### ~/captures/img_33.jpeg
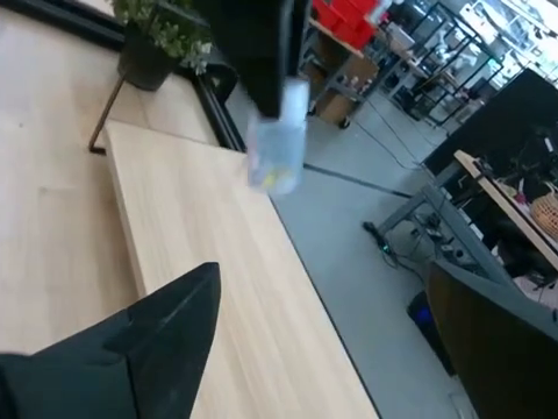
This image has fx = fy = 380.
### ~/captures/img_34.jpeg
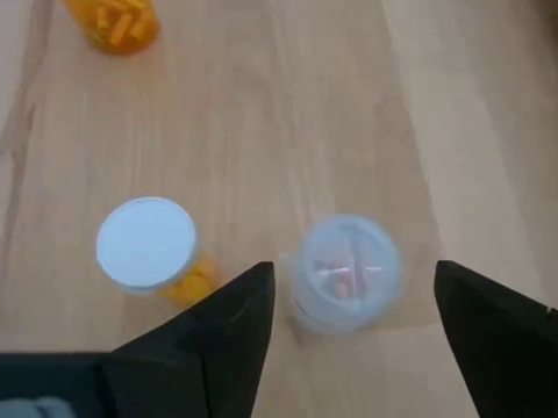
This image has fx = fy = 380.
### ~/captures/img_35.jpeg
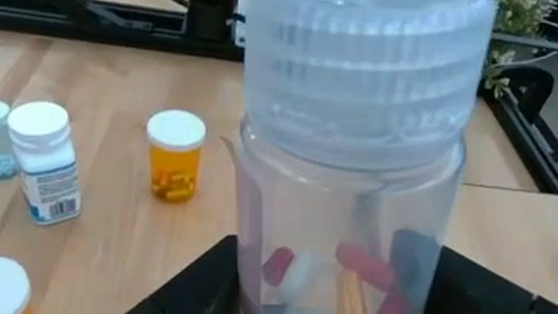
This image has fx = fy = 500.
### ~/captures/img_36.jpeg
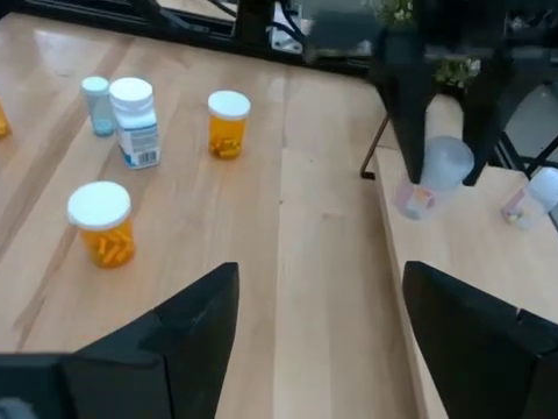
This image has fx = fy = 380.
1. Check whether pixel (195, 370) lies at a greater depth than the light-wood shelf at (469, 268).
nope
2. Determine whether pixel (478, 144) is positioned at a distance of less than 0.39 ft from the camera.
nope
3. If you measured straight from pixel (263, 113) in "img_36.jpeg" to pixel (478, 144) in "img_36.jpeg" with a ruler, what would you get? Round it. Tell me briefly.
It comes to 1 ft.
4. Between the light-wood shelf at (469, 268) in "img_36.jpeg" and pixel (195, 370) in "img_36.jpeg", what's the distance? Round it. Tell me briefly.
They're about 1 ft apart.
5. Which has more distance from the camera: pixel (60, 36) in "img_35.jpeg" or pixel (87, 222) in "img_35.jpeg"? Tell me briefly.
That's pixel (60, 36) in "img_35.jpeg".
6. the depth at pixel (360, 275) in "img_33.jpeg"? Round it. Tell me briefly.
7 ft, roughly.
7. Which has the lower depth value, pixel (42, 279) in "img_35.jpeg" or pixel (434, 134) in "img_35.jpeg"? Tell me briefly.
Pixel (434, 134) in "img_35.jpeg" is the nearer one.
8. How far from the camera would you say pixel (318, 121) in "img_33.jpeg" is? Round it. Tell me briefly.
I'd say 12 ft.
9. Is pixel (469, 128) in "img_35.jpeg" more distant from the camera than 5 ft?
nope
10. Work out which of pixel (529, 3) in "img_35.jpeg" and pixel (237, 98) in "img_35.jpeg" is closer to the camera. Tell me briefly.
That's pixel (529, 3) in "img_35.jpeg".
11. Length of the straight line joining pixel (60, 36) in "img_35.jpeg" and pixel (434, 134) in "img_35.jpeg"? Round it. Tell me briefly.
roughly 2 ft
